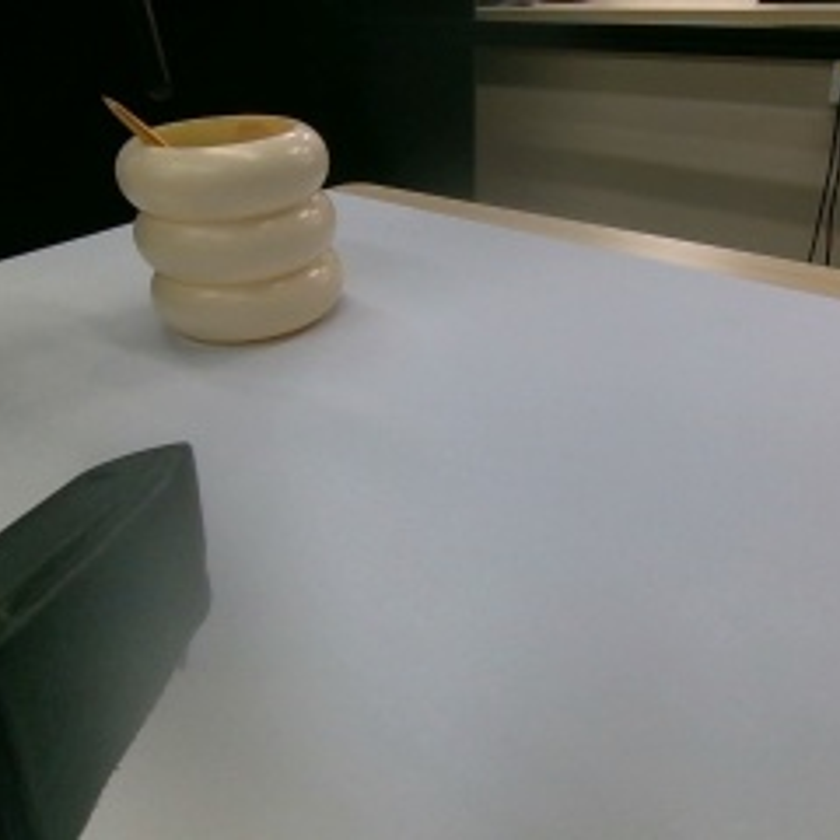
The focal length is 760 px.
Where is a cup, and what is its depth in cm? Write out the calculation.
Location: (232, 229)
Edges: (135, 241), (333, 217)
Size in the image = sqrt((333 - 135)^2 + (241 - 217)^2) = 199 px
Physical size ≈ 9.8 cm
Distance = focal length * physical size / size in the image = 760 * 9.8 / 199 = 37.4 cm
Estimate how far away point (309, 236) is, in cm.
38.7
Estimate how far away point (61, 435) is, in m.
0.326
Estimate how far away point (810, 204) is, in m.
1.438
